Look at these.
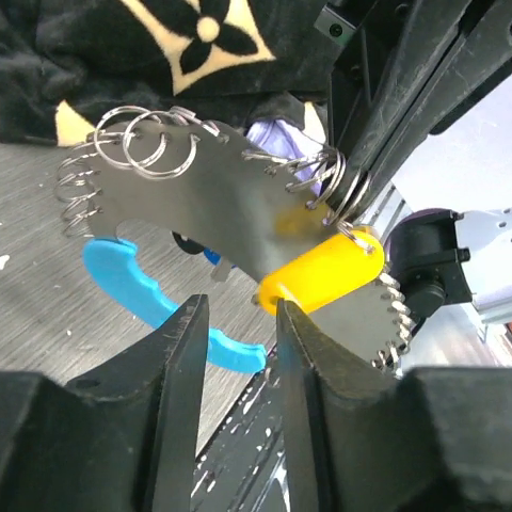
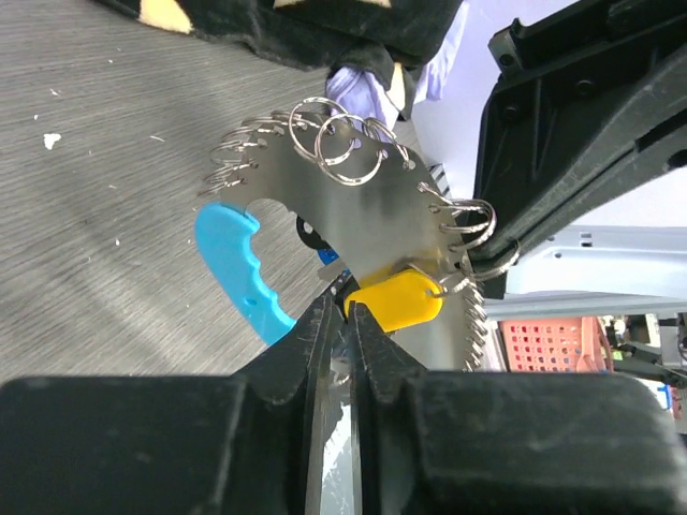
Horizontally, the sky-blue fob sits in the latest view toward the left.
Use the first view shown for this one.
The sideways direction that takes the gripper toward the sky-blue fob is left.
